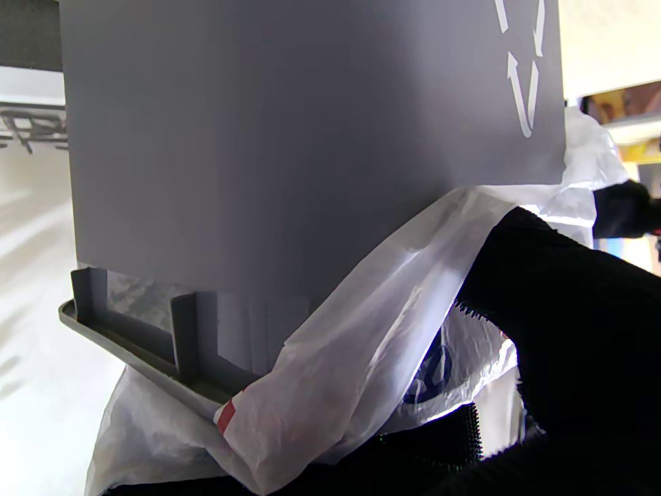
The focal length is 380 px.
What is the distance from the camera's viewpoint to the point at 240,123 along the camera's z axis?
0.086 meters

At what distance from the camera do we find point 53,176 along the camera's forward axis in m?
0.346

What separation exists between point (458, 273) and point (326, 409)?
0.034m

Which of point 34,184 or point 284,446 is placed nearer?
point 284,446

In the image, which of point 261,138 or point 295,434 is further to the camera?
point 261,138

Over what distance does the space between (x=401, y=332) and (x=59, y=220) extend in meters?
0.383

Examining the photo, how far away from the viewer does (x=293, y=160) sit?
0.279ft

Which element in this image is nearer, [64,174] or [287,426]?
[287,426]

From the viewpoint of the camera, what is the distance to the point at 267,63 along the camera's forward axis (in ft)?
0.277

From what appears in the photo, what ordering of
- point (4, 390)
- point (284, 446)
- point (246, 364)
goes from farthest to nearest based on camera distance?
point (4, 390)
point (246, 364)
point (284, 446)

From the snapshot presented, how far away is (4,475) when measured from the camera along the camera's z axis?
30.4 centimetres

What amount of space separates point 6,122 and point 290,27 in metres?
0.368

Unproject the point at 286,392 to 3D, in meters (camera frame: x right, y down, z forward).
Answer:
(-0.008, 0.025, 0.065)

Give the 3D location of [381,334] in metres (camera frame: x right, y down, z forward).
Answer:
(0.009, 0.015, 0.066)

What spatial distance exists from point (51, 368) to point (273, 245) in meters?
0.356

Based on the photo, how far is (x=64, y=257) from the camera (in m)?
0.345

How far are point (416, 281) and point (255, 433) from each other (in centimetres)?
3.9

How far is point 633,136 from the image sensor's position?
1.695 meters

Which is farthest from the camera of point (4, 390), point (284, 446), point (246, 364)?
point (4, 390)

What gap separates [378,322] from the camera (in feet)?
0.218

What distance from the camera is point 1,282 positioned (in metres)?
0.316

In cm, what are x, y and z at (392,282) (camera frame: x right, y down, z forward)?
(1.1, 0.6, 6.8)

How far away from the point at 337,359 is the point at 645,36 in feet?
2.518
